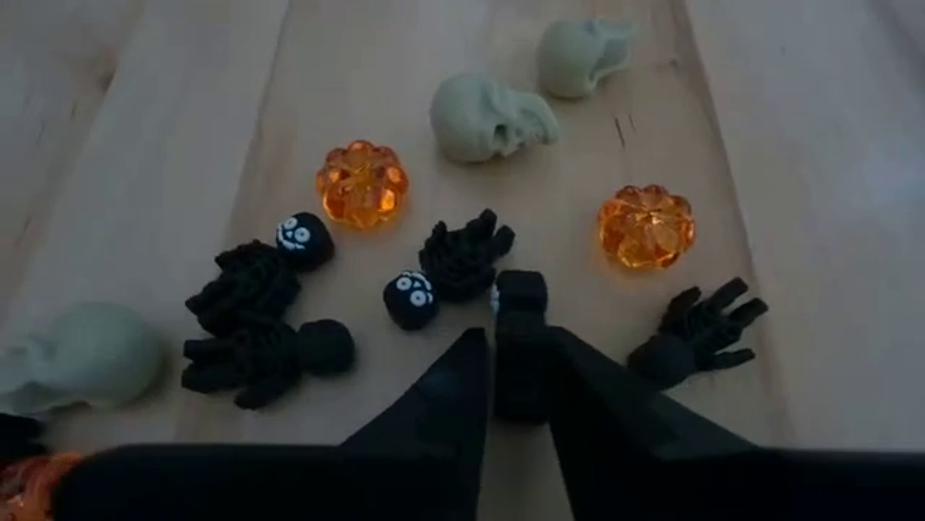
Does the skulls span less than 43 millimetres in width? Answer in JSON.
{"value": true}
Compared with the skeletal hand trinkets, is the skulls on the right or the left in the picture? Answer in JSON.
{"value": "left"}
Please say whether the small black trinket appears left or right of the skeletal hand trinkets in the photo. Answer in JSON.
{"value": "left"}
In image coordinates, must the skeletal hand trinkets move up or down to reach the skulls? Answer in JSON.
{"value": "up"}
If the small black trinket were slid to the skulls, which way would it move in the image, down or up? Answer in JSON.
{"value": "up"}
